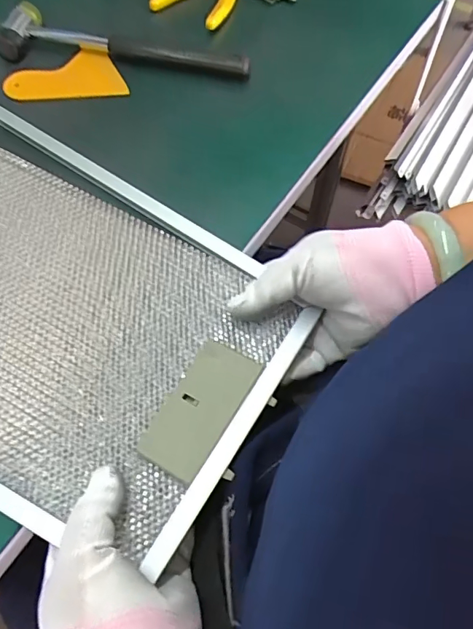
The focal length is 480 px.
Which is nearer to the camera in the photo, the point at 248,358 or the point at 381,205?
the point at 248,358

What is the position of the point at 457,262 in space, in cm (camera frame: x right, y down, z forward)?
(13.4, -3.2, 29.4)

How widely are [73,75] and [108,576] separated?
42.4 cm

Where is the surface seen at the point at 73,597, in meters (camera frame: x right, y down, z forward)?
(-0.073, 0.128, 0.214)

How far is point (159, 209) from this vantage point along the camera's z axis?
365mm

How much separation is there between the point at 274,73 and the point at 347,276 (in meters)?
0.44

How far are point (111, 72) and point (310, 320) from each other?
311 millimetres

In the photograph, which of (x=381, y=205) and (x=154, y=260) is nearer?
(x=154, y=260)

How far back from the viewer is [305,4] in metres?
0.53

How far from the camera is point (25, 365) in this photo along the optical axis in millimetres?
335

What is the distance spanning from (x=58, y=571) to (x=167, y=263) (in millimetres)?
204

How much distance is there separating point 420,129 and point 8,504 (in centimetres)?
58.8

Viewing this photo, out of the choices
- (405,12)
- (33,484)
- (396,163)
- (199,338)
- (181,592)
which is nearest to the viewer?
(181,592)

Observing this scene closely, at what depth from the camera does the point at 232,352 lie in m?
0.31

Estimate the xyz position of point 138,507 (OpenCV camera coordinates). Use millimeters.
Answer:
(-55, 110, 270)

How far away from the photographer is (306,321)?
1.054ft

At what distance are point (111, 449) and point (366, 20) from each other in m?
0.53

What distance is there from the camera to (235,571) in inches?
10.27

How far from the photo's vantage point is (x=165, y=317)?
0.33 metres

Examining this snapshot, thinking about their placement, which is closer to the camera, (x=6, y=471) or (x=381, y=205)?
(x=6, y=471)

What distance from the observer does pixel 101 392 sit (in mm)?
312

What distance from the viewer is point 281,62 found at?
608 mm

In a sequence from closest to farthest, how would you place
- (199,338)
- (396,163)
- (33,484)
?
(33,484) < (199,338) < (396,163)
